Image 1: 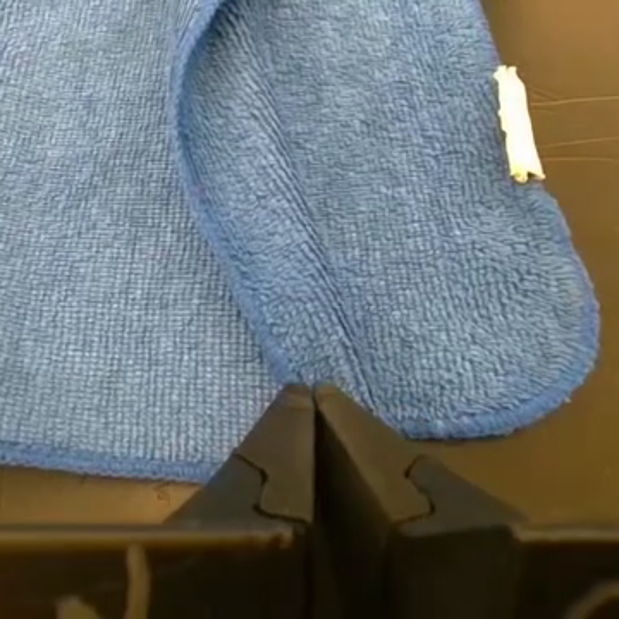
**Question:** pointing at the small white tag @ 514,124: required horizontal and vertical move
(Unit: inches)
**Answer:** 2.1 inches right, 2.1 inches up.

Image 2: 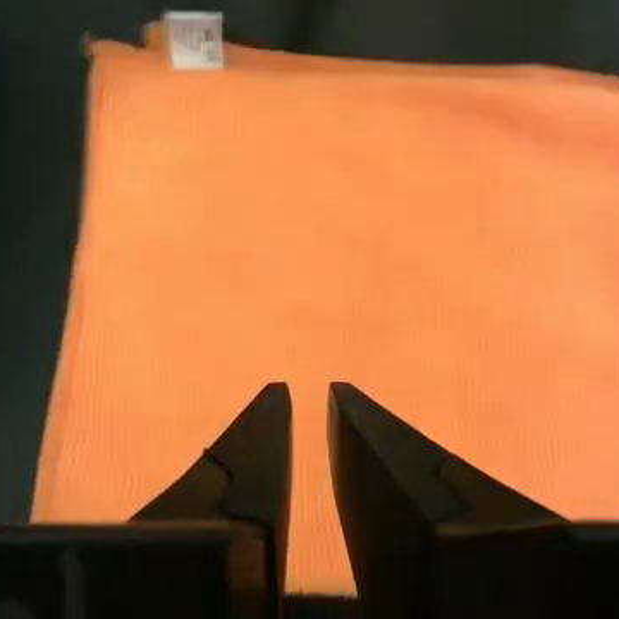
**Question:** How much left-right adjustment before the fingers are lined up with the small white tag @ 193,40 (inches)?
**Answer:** 1.6 inches left.

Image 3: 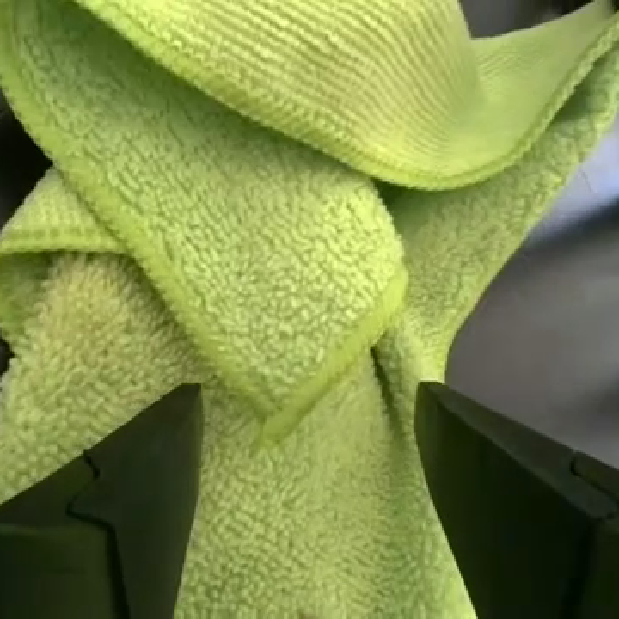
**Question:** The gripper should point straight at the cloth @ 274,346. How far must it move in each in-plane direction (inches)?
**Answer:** 0.3 inches left, 0.5 inches up.

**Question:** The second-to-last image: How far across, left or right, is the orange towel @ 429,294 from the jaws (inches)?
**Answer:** 1.9 inches right.

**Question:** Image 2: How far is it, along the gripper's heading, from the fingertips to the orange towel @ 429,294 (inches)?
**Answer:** Around 3.6 inches.

